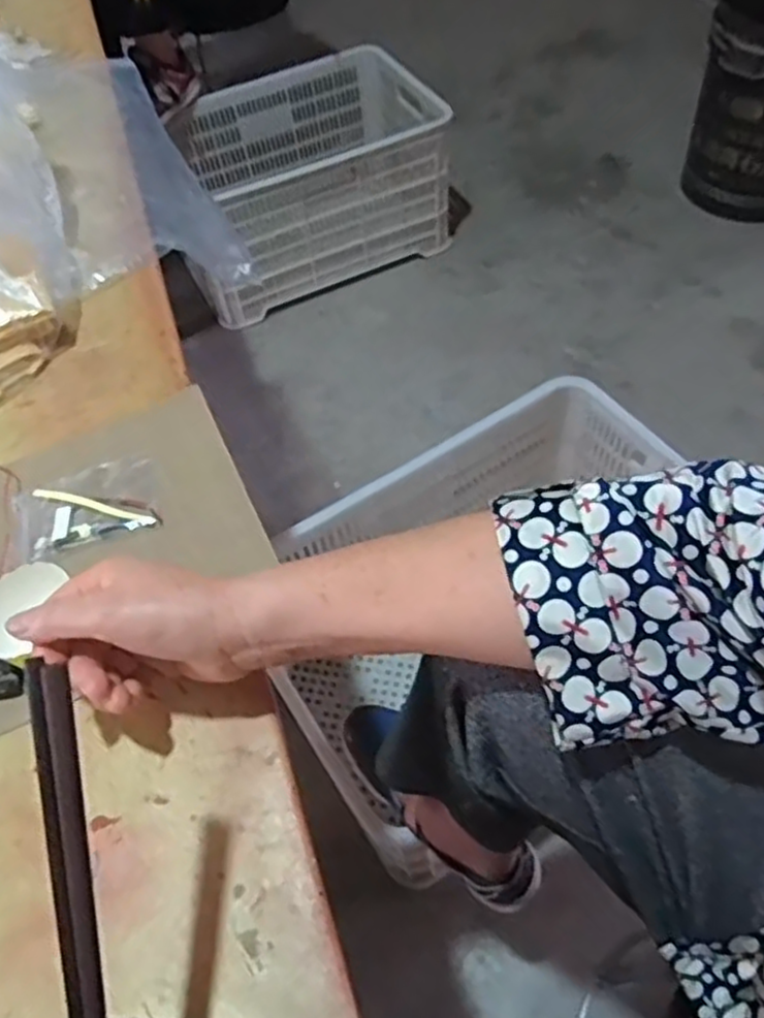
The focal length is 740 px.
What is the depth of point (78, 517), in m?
0.51
